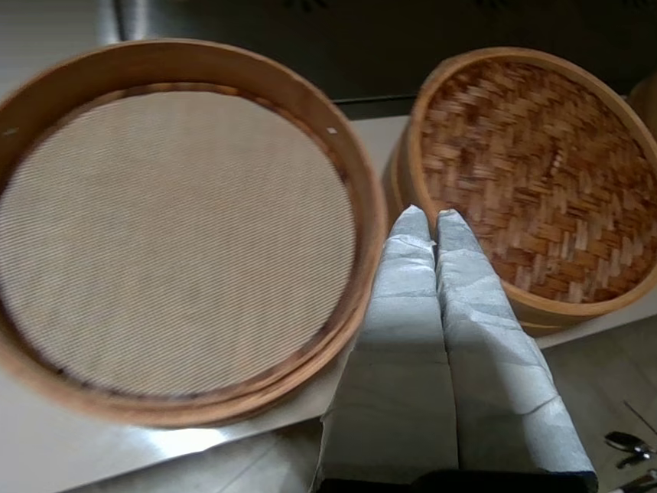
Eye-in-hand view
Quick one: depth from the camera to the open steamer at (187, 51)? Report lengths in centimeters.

38.5cm

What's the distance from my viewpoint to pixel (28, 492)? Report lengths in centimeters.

38.1cm

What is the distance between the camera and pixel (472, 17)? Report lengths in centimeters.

61.2cm

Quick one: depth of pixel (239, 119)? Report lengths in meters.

0.396m

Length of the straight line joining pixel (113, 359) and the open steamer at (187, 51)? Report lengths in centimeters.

22.5cm

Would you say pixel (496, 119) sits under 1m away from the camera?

yes

